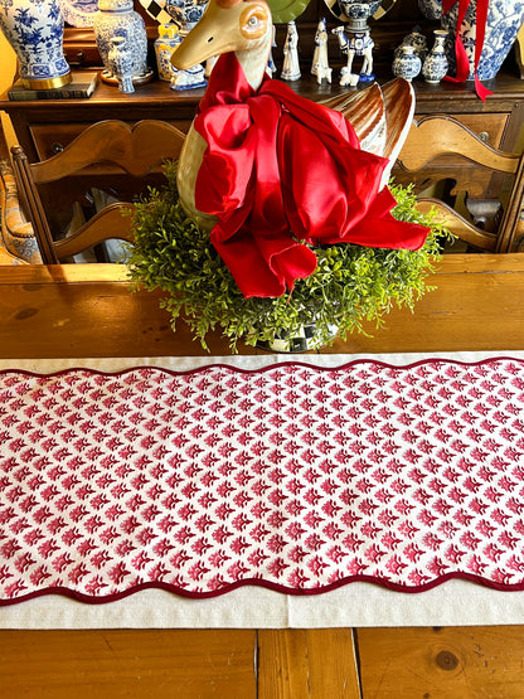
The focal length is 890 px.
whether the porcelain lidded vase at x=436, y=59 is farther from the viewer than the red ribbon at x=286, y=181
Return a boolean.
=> true
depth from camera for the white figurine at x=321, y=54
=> approx. 2.03 meters
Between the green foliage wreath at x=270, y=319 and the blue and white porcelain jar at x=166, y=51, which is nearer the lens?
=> the green foliage wreath
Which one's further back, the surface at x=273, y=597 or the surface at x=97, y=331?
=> the surface at x=97, y=331
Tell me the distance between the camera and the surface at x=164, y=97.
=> approx. 2.00 meters
